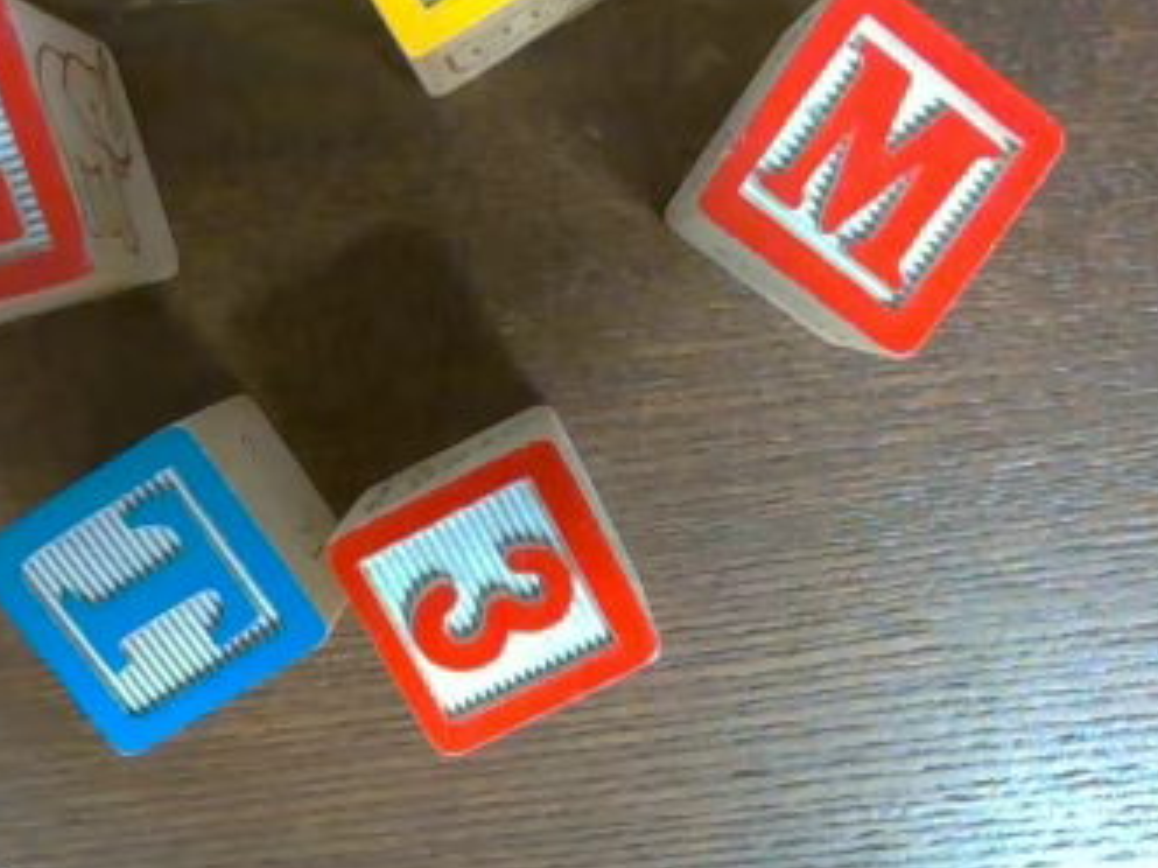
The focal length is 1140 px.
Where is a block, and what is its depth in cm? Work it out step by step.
Pixel: (883, 152)
Endpoints: (752, 88), (985, 255)
Apparent size = √((985 - 752)² + (255 - 88)²) = 287 px
Physical size ≈ 3.2 cm
Depth = focal length × physical size / apparent size = 1140 × 3.2 / 287 = 12.7 cm
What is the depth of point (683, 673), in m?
0.17
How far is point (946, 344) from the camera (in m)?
0.16
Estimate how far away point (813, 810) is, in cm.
17.4
